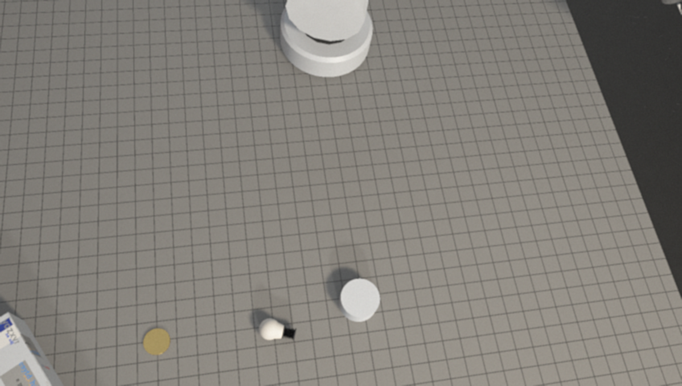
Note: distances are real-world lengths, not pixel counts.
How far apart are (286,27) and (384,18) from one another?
0.137 m

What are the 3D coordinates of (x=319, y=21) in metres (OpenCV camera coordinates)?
(-0.022, -0.179, 0.605)

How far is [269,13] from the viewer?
2.330ft

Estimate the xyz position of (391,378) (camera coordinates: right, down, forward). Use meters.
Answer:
(0.047, 0.175, 0.548)

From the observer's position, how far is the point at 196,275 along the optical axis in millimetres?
568

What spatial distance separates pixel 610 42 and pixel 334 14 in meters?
1.557

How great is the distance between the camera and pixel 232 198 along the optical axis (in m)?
0.605

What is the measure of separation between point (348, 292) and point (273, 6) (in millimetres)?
372

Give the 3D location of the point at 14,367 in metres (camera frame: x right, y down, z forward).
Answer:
(-0.270, 0.144, 0.481)

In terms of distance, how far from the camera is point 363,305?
554mm

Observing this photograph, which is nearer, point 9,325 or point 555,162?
point 9,325

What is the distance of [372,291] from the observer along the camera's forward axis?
1.839 ft

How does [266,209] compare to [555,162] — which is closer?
[266,209]

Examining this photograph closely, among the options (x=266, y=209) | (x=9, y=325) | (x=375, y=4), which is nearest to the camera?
(x=9, y=325)

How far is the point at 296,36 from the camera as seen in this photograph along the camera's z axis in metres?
0.656

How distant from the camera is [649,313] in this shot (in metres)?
0.602

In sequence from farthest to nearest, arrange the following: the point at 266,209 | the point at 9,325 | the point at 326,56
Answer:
the point at 326,56
the point at 266,209
the point at 9,325

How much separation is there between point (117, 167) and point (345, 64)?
27.2 centimetres

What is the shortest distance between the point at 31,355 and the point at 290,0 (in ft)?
1.320

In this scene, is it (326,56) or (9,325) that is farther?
(326,56)

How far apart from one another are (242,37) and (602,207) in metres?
0.458

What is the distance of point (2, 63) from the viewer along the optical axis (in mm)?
641

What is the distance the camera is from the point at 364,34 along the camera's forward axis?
0.668 metres
